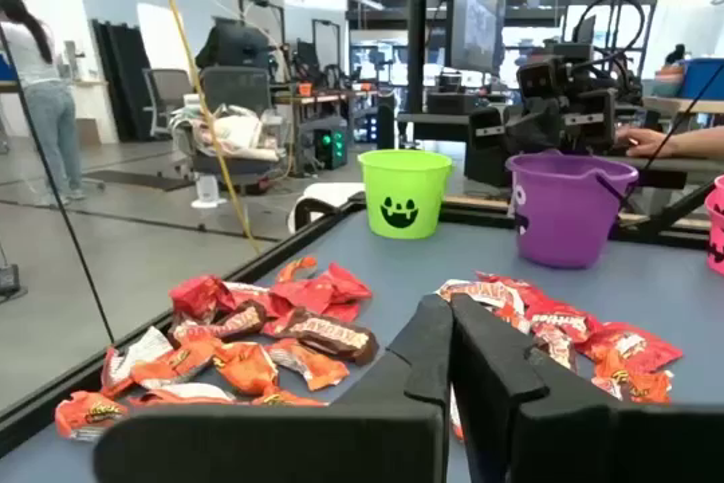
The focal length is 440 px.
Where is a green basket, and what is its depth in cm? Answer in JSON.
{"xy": [405, 173], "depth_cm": 61.9}
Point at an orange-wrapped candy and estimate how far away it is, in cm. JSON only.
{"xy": [240, 360], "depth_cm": 34.5}
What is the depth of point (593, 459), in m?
0.038
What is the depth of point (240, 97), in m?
3.226
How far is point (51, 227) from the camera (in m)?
3.166
